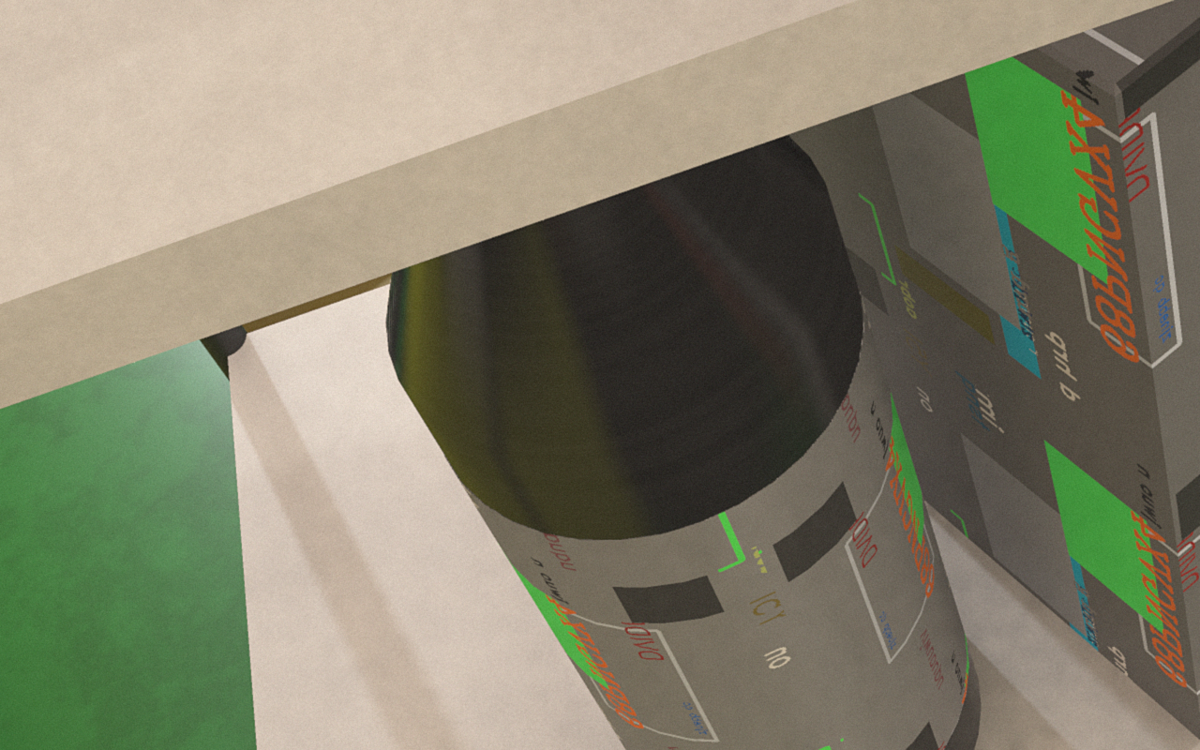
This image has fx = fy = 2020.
how far away is the point at <255, 673> from the camera in this shot
Report lengths in mm. Tell me briefly.
Answer:
Close to 406 mm.
How far away does the point at <354, 187> sit from the point where this was shot, in mm? Tell me briefly.
Answer:
That's 182 mm.
what depth is the point at <633, 292> at
Report lengths in mm. Tell me briefly.
Answer:
It's 240 mm away.
Tell me the distance between the camera and the point at <967, 7>. Report lengths in mm. Tell me briefly.
Answer:
About 179 mm from the camera.
